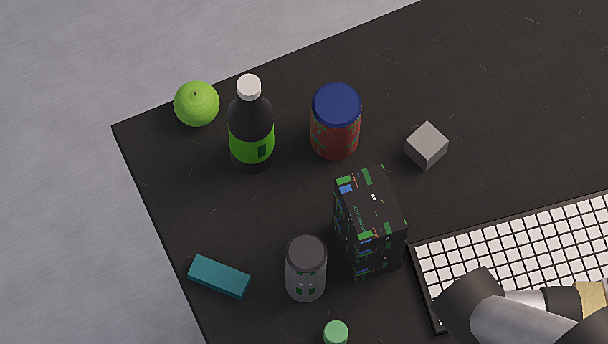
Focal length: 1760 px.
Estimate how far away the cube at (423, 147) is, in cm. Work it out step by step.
True size ≈ 5.2 cm
Edges: (412, 159), (439, 132)
Size in pixels = √((439 − 412)² + (159 − 132)²) = 38 px
Depth = focal length × true size ÷ size in pixels = 1760 × 5.2 ÷ 38 = 240.8 cm
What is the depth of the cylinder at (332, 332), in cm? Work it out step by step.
True size ≈ 3.0 cm
Edges: (324, 332), (347, 332)
Size in pixels = 347 − 324 = 23 px
Depth = focal length × true size ÷ size in pixels = 1760 × 3.0 ÷ 23 = 229.6 cm
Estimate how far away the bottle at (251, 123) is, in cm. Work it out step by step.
True size ≈ 5.8 cm
Edges: (228, 124), (273, 123)
Size in pixels = √((273 − 228)² + (124 − 123)²) = 45 px
Depth = focal length × true size ÷ size in pixels = 1760 × 5.8 ÷ 45 = 226.8 cm
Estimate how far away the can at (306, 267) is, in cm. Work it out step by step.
True size ≈ 5.1 cm
Edges: (285, 267), (325, 267)
Size in pixels = 325 − 285 = 40 px
Depth = focal length × true size ÷ size in pixels = 1760 × 5.1 ÷ 40 = 224.4 cm
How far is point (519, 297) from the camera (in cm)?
202.4
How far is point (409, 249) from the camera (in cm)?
233.2
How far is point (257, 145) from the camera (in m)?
2.289
